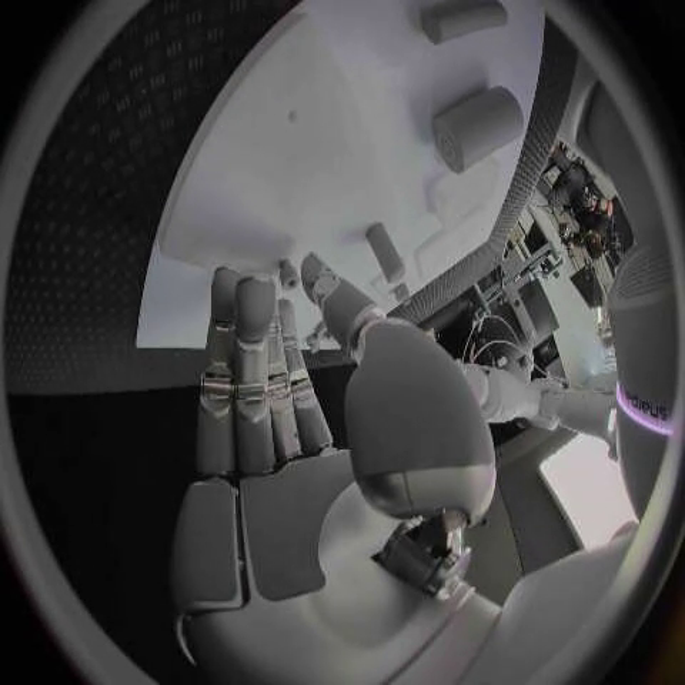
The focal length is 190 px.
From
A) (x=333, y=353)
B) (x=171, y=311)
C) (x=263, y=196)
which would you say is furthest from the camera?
(x=333, y=353)

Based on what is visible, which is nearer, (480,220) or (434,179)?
(434,179)

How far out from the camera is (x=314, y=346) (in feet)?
0.936

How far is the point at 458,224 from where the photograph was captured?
200 millimetres

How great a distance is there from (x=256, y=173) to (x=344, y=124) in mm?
47

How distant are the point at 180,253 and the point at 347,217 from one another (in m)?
0.108

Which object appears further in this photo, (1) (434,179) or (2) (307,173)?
(1) (434,179)

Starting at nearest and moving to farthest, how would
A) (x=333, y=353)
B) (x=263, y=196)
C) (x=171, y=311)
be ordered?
(x=263, y=196) < (x=171, y=311) < (x=333, y=353)

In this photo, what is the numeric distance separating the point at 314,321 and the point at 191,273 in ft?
0.558

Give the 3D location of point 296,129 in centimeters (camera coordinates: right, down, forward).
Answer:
(-1.9, -7.5, 6.4)

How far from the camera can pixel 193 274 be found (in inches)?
4.11

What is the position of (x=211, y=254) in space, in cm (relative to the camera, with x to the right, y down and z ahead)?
(-7.5, -4.0, 9.4)

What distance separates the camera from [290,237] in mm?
115

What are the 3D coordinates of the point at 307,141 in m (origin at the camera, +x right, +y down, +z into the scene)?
(-0.015, -0.074, 0.071)

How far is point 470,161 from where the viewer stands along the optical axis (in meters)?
0.085

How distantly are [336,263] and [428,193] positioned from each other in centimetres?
9.9

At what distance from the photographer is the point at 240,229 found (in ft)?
0.301

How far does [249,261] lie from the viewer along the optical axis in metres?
0.114

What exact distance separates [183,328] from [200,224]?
0.103 metres

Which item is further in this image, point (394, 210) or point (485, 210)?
point (485, 210)

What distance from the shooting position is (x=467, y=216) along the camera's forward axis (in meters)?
0.190

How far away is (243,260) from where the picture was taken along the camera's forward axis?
110 millimetres

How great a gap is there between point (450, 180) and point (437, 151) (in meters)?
0.038
